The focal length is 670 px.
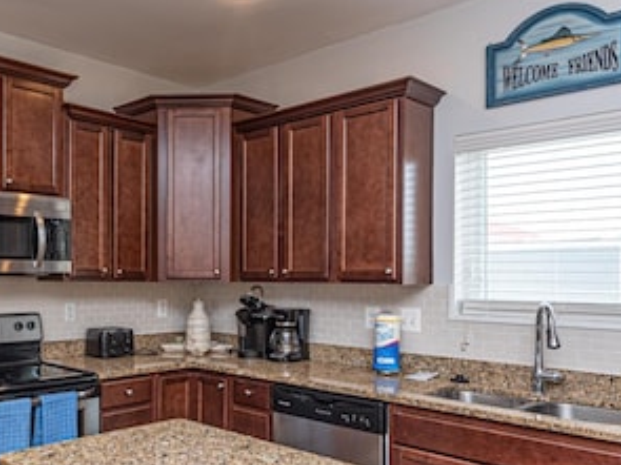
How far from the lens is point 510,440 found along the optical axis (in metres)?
2.67

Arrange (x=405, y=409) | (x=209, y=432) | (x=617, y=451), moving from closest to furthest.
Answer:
(x=209, y=432), (x=617, y=451), (x=405, y=409)

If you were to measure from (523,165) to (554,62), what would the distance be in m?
0.47

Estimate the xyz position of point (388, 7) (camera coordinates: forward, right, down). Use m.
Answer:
(3.62, 0.36, -1.13)

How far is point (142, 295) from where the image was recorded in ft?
14.2

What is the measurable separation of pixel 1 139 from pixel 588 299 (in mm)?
2835

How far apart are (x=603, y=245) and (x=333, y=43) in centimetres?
186

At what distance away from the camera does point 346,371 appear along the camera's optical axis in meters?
3.65

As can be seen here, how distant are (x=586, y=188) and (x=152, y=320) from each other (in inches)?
104

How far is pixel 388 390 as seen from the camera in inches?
121

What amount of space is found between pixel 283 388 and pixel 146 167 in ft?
5.15

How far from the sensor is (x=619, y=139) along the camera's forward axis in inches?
126

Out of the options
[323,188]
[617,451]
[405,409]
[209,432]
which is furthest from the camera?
[323,188]

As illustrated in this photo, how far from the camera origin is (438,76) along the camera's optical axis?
3.72 metres

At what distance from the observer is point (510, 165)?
351 centimetres

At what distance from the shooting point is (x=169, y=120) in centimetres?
401

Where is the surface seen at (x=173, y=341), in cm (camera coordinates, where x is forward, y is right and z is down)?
(446, -94, 75)

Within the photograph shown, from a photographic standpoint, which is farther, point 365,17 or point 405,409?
point 365,17

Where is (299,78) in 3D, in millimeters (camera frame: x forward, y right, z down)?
(4319, -93, -951)

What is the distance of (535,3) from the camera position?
342cm

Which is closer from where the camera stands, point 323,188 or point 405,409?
point 405,409

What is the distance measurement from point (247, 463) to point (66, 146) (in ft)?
8.01

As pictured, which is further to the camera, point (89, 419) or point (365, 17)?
point (365, 17)
